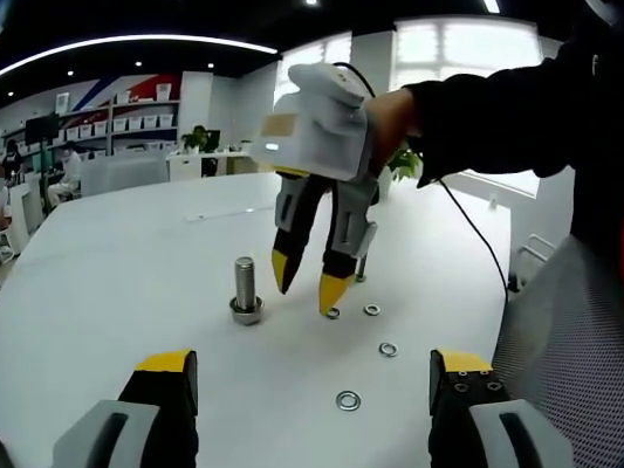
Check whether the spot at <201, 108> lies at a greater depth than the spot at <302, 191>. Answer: yes
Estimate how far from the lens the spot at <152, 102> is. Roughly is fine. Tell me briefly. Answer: Roughly 379cm.
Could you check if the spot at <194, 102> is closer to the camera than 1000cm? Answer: yes
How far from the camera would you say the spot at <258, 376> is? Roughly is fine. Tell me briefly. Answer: It's about 18cm away.
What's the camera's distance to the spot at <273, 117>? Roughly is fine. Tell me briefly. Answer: It's roughly 15cm from the lens.
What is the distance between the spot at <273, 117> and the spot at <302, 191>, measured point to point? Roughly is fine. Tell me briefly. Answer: That's roughly 8cm.
